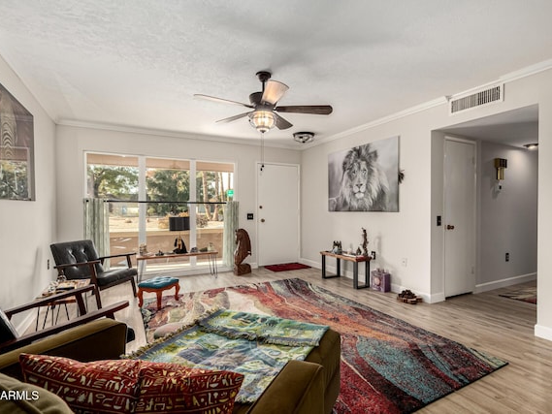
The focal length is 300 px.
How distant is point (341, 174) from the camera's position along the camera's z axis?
5.39 metres

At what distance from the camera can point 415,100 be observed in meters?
3.75

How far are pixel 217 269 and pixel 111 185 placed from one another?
2.36 m

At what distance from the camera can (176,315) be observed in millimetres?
3463

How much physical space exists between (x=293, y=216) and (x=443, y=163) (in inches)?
129

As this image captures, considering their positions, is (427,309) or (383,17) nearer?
(383,17)

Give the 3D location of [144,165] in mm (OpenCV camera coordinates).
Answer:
(-2280, -723, 5296)

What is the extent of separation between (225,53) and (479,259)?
4.41 m

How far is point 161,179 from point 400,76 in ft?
13.6

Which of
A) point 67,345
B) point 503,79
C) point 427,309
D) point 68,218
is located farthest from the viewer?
point 68,218

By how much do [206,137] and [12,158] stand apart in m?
3.32

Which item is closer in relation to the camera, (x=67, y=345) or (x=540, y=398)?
(x=67, y=345)

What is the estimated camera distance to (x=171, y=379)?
31.9 inches

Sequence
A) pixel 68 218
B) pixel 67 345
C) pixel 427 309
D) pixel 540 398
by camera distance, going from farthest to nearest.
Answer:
pixel 68 218 > pixel 427 309 > pixel 540 398 > pixel 67 345

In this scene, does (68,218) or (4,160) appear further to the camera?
(68,218)

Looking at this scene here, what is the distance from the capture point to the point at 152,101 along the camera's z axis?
12.6 feet

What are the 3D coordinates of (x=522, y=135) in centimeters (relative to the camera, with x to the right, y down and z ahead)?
(334, -97, 407)

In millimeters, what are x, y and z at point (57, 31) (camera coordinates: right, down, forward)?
(-1650, -1329, 2325)

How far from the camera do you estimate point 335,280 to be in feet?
16.6

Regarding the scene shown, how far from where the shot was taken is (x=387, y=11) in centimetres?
205

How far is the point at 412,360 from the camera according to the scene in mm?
2416

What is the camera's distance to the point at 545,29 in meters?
2.24

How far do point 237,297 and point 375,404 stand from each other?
2548 mm
